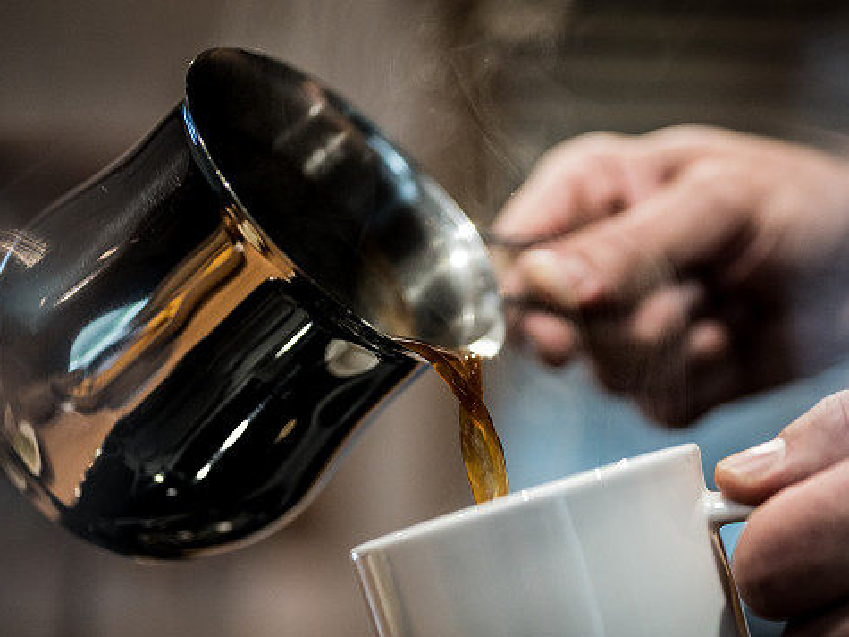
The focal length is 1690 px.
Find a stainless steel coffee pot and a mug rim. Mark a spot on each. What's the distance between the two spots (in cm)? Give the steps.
Stainless steel coffee pot: at (208, 312), depth ≈ 39.5 cm
Mug rim: at (529, 500), depth ≈ 34.3 cm
Offset in the image plane ≈ 8.5 cm
Depth offset = 39.5 − 34.3 = 5.2 cm
Distance = √(offset in the image plane² + depth offset²) = √(8.5² + 5.2²) = 10.0 cm
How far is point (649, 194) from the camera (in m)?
0.504
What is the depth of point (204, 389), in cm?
40.0
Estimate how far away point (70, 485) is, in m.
0.410
